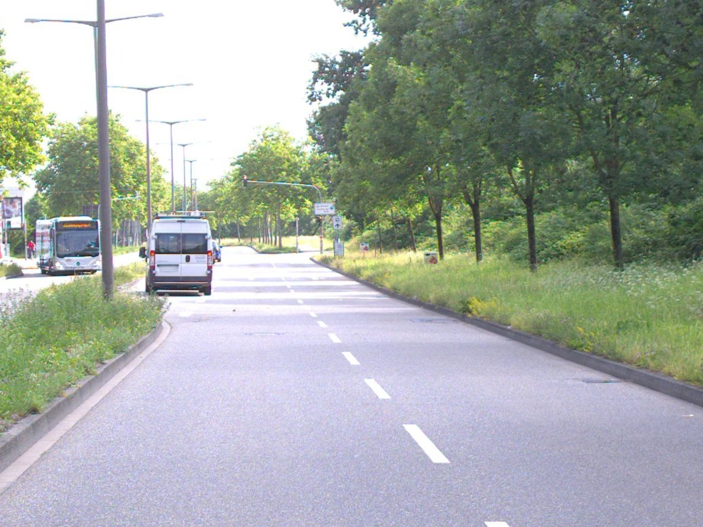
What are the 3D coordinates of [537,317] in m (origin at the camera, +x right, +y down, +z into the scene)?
(3.23, 0.94, 33.89)

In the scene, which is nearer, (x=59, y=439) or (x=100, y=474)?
(x=100, y=474)

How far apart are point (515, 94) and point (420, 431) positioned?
3015 cm

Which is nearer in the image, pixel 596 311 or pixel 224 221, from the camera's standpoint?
pixel 596 311

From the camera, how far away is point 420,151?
77.3m

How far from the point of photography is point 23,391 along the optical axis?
16190 millimetres

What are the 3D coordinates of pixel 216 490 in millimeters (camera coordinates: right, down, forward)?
(-840, 1408, 12098)

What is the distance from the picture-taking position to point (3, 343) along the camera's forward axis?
66.1 feet

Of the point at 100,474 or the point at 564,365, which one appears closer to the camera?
the point at 100,474

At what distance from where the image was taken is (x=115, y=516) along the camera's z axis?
36.3 feet

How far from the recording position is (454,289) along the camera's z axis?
49.9 metres

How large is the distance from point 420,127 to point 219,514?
214ft

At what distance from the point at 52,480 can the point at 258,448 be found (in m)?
2.38

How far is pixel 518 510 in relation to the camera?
1147 cm

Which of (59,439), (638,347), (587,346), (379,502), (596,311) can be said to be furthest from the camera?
(596,311)

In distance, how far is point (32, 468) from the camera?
1325cm

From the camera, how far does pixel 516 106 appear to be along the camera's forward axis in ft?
151

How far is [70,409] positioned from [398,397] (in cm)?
427

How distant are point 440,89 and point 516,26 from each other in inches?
567

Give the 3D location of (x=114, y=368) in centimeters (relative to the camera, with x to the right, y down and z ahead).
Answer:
(-263, 116, 2150)

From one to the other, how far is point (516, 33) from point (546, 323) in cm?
1514

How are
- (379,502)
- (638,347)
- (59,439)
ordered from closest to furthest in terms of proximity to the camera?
(379,502)
(59,439)
(638,347)

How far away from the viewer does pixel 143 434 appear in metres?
15.7
